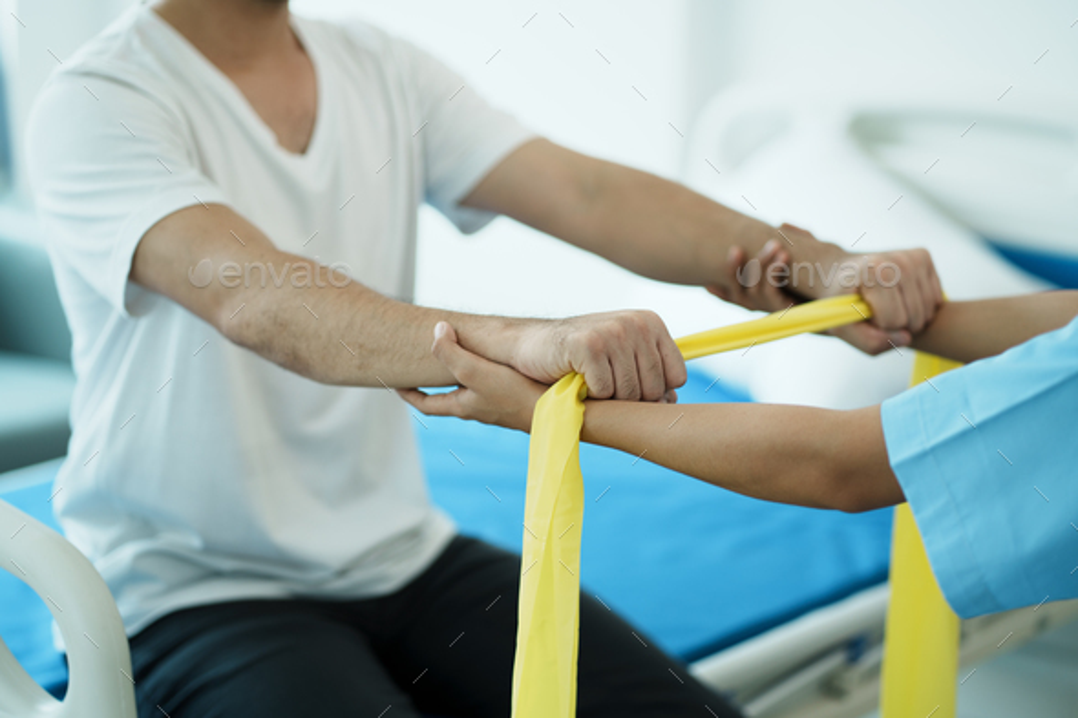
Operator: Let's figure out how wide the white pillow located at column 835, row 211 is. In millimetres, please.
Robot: My estimate is 470 millimetres.
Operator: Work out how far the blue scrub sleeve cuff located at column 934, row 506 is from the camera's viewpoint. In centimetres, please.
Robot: Estimated at 102.6 centimetres.
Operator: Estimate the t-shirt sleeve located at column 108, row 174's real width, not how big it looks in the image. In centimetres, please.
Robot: 19.0 centimetres wide.
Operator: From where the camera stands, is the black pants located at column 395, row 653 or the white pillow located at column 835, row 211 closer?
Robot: The black pants is in front.
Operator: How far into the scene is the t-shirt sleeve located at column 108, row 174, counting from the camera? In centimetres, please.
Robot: Somewhere near 119.1 centimetres.
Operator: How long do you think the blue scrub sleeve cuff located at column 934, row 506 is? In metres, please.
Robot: It comes to about 0.162 metres.
